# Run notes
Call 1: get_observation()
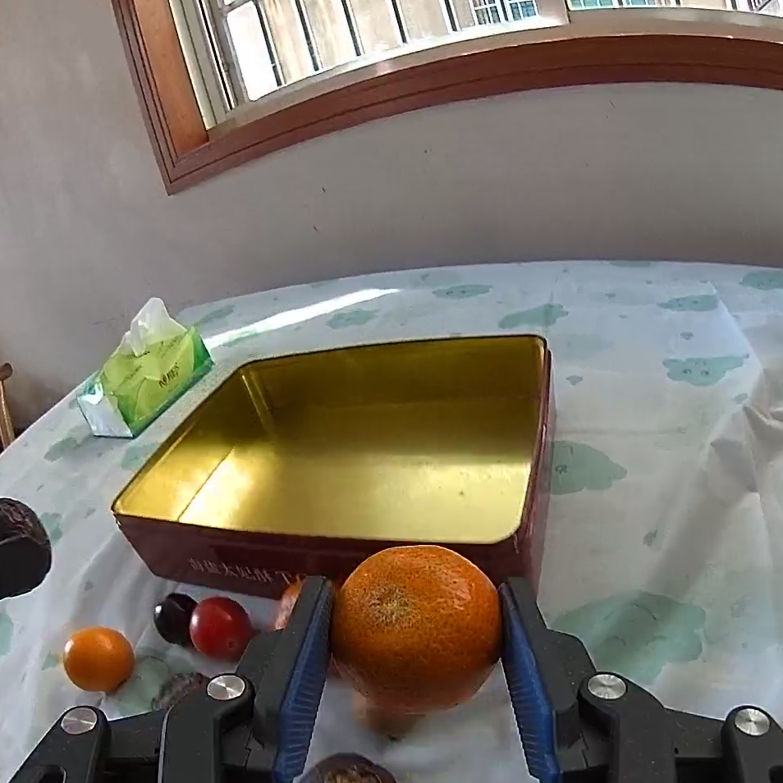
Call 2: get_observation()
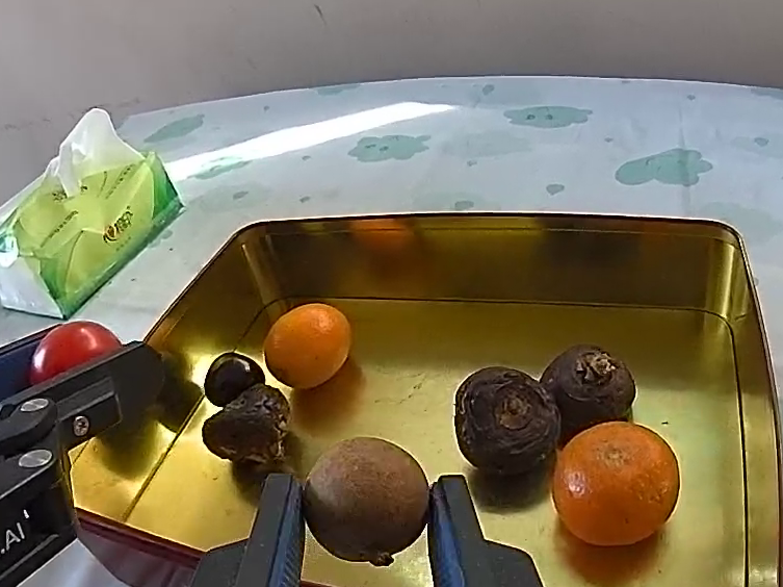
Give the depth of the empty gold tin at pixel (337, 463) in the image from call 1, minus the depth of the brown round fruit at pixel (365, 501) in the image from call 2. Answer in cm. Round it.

22 centimetres

